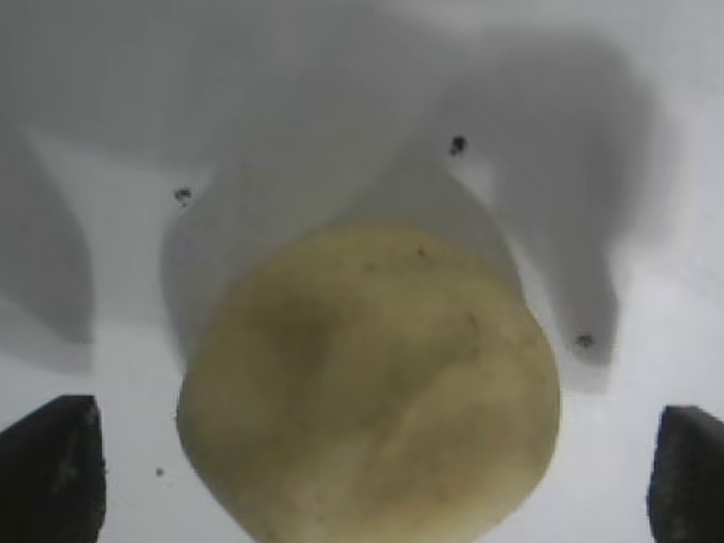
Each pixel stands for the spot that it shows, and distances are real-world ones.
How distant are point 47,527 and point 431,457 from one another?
51 mm

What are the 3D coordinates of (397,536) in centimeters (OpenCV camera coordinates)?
(0.5, 3.6, 10.8)

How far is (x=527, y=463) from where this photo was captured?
11.6 cm

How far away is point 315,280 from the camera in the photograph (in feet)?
0.37

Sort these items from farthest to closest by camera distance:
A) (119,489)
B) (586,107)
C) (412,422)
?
(119,489) → (586,107) → (412,422)

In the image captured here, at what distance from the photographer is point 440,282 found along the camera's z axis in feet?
0.36

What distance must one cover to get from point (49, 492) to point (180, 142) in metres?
0.06

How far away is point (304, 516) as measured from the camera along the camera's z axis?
0.10 meters

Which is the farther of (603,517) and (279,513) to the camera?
(603,517)

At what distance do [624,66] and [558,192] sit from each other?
22 millimetres

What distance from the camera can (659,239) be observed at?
130 mm

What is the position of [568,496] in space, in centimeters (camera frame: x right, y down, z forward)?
(3.9, 4.3, 15.0)

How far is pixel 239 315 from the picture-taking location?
11.5cm

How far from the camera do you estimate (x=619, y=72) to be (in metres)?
0.12

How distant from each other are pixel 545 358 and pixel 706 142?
4.4 cm

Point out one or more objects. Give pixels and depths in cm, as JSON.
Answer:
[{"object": "pastry", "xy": [370, 423], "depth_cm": 10.1}]

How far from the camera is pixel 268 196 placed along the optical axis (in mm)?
128

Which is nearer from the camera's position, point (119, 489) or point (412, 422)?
point (412, 422)
